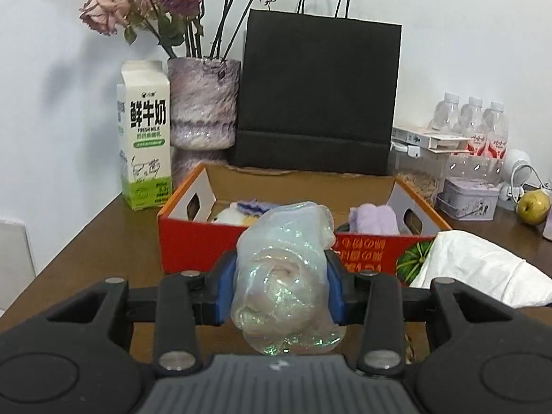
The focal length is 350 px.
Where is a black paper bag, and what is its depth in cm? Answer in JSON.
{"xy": [317, 91], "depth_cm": 55.1}
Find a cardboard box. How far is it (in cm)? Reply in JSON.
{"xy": [192, 244], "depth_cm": 35.4}
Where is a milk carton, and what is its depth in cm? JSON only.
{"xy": [142, 93], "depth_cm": 49.0}
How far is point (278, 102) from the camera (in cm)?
55.7
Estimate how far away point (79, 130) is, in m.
0.663
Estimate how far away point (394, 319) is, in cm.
7.5
